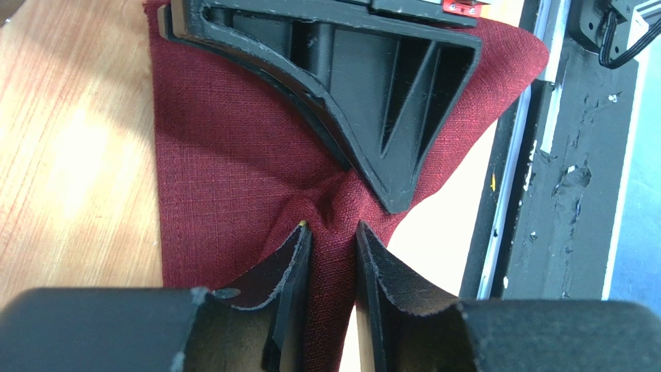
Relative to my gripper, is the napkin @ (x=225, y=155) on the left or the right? left
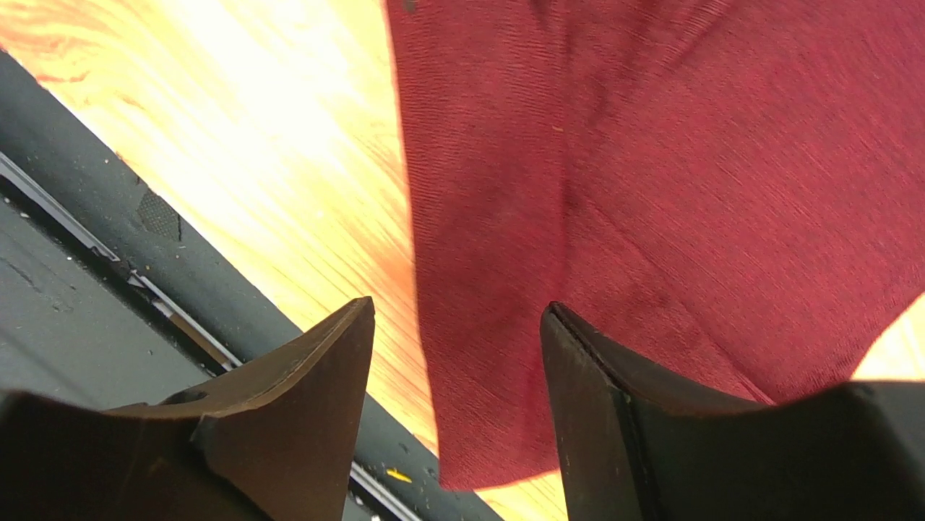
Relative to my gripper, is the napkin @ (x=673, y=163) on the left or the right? right
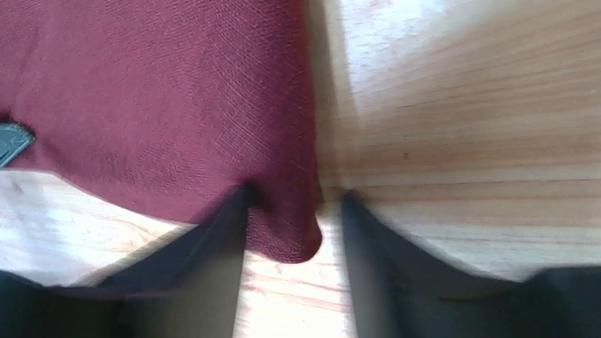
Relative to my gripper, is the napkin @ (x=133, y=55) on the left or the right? left
